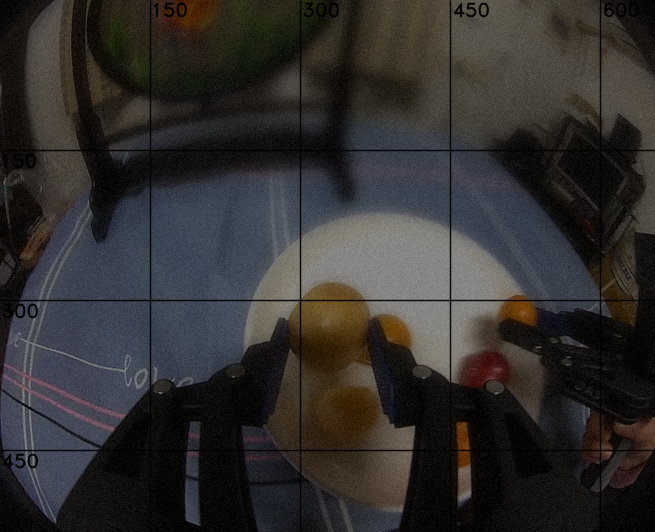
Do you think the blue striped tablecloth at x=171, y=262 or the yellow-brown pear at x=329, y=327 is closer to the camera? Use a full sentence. Comparing the blue striped tablecloth at x=171, y=262 and the yellow-brown pear at x=329, y=327, the smaller distance from the camera belongs to the yellow-brown pear.
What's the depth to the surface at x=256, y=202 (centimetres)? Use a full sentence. Looking through the camera, the surface at x=256, y=202 is about 28.9 cm away.
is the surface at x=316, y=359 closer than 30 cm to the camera yes
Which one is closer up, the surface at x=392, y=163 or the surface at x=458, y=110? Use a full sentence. Of the surface at x=392, y=163 and the surface at x=458, y=110, nearest the camera position is the surface at x=392, y=163.
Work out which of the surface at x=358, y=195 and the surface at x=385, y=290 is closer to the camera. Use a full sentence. Of the surface at x=358, y=195 and the surface at x=385, y=290, the one in front from the camera's view is the surface at x=385, y=290.
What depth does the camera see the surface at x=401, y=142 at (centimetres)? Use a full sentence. The depth of the surface at x=401, y=142 is 42.9 cm.
